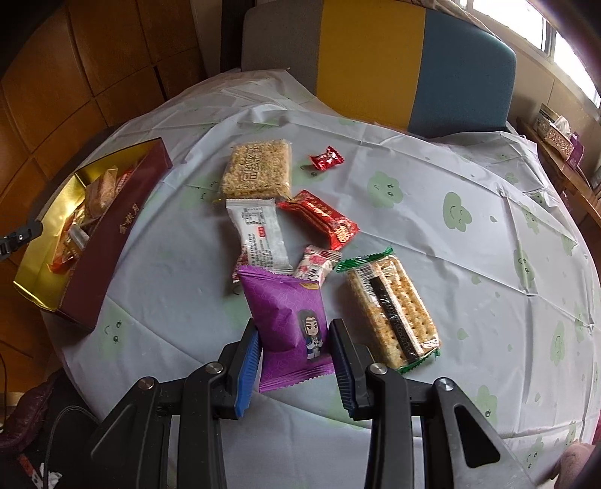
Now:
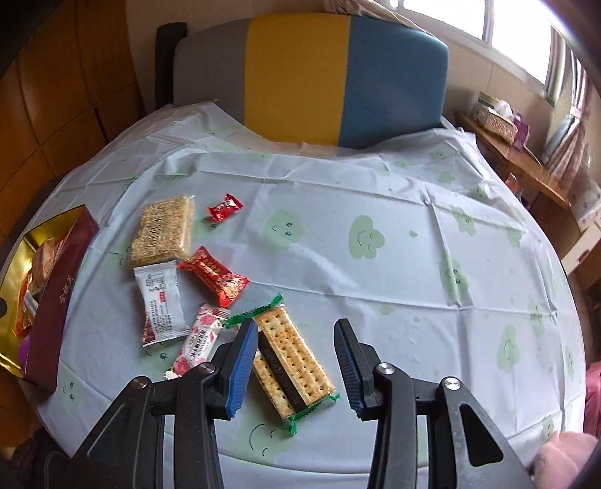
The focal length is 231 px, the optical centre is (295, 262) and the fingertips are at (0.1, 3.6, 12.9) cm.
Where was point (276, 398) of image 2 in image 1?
[390, 347]
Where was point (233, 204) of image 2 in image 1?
[335, 157]
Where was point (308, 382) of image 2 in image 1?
[420, 333]
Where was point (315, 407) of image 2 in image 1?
[424, 359]
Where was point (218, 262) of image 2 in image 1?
[327, 205]
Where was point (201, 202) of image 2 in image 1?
[298, 151]
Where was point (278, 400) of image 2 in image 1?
[392, 350]
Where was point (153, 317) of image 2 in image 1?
[251, 250]
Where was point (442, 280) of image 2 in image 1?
[516, 266]
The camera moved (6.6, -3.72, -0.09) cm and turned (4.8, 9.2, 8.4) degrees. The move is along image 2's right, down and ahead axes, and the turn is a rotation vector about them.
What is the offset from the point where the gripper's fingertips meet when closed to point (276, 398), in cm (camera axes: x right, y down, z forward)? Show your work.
In image 1: (390, 347)
Lens distortion: too large to triangulate
Estimated depth ≈ 15.0 cm
Right of the camera ≈ -1.4 cm
Down from the camera ≈ 10.0 cm
Offset = (right, down, depth) - fingertips = (-1.4, 10.0, 15.0) - (0.1, 3.6, 12.9) = (-1.5, 6.4, 2.1) cm
Would closing now pinch that exact spot? no
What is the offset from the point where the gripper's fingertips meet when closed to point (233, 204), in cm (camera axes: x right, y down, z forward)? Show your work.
In image 1: (335, 157)
Lens distortion: too large to triangulate
Estimated depth ≈ 27.7 cm
Right of the camera ≈ -7.8 cm
Down from the camera ≈ -7.3 cm
Offset = (right, down, depth) - fingertips = (-7.8, -7.3, 27.7) - (0.1, 3.6, 12.9) = (-7.9, -10.9, 14.8) cm
Would closing now pinch that exact spot? no
